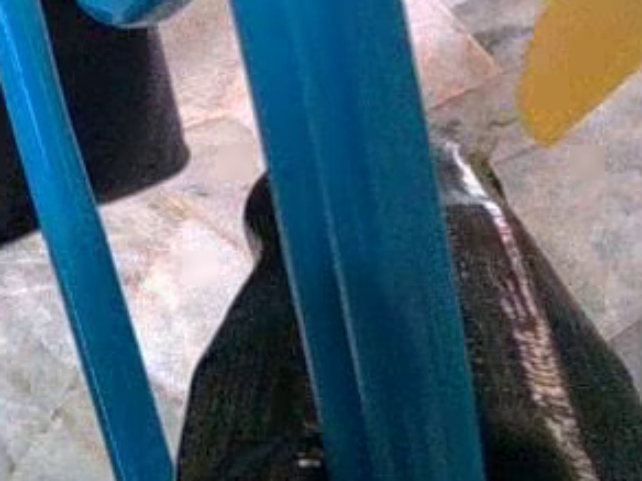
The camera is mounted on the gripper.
Pixel <93, 207> or pixel <185, 280>, which one's closer? Answer in a sentence.
Answer:
Depth-wise, of pixel <185, 280> and pixel <93, 207>, the nearer is pixel <93, 207>.
distance from camera to pixel <14, 381> (cm)? Answer in a sentence.
Answer:
Seen from the camera, pixel <14, 381> lies at a depth of 73.6 cm.
how far between pixel <502, 422> and pixel <550, 457>
[cm] Answer in a sentence.
Answer:
The distance separating pixel <502, 422> and pixel <550, 457> is roughly 0.4 cm.
What's the camera's distance to pixel <524, 3> (cm)? Answer in a sentence.
Answer:
In this image, the depth of pixel <524, 3> is roughly 103.9 cm.
Pixel <550, 457> — depth (cm)? Answer in a sentence.
Answer:
From the lens, pixel <550, 457> is about 6.2 cm away.
